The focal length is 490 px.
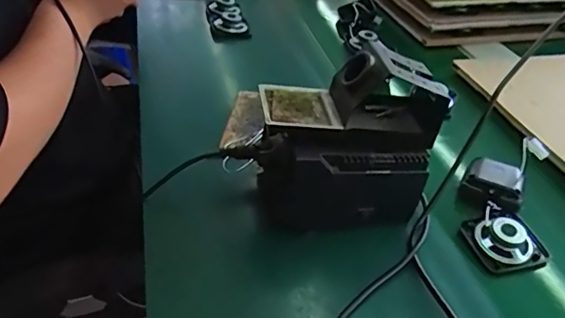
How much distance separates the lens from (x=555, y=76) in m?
0.801

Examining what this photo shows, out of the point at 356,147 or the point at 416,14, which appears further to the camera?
the point at 416,14

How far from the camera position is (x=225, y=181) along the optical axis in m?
0.521

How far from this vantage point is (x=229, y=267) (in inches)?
18.34

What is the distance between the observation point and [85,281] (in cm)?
69.8

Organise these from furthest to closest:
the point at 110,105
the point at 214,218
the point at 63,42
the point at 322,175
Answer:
the point at 110,105, the point at 63,42, the point at 214,218, the point at 322,175

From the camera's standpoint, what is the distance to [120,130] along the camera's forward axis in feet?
2.417

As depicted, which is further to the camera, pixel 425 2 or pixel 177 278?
pixel 425 2

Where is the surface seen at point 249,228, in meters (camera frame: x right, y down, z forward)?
(-0.034, 0.070, 0.493)

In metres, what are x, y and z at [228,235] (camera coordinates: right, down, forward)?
(-0.054, 0.077, 0.490)

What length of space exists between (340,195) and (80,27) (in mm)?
416

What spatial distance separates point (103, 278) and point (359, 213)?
0.424m

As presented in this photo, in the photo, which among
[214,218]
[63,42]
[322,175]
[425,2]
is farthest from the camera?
[425,2]

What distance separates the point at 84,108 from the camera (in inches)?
26.72

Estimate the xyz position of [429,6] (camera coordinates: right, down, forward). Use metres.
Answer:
(0.241, -0.250, 0.797)

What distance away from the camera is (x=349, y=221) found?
0.474 m

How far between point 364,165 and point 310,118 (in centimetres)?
6.4

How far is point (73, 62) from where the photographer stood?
592 millimetres

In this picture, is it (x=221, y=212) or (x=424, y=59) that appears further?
(x=424, y=59)

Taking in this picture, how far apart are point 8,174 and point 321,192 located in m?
0.320

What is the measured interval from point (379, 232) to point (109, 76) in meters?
0.856

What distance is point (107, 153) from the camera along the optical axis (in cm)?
74.6

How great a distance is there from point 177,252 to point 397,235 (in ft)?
0.702
